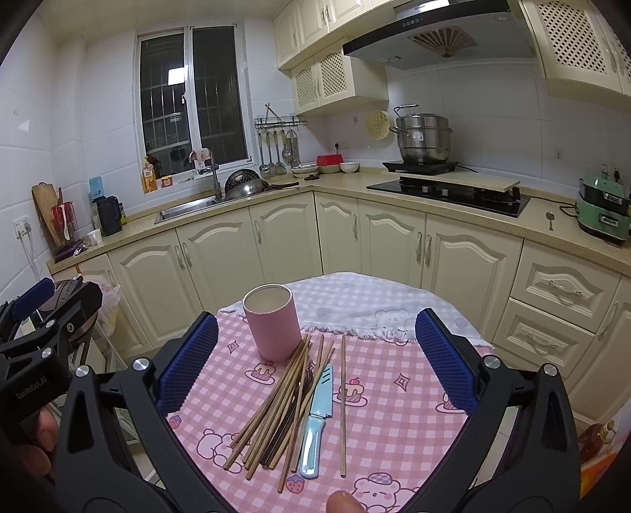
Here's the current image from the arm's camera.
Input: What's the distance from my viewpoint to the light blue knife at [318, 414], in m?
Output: 0.267 m
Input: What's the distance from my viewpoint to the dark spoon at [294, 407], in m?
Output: 0.283 m
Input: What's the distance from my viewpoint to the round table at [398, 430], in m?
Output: 0.228 m
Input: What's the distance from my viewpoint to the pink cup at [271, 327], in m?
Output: 0.343 m
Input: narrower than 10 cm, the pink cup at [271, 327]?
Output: yes
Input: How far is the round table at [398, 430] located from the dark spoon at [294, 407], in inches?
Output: 5.8 in
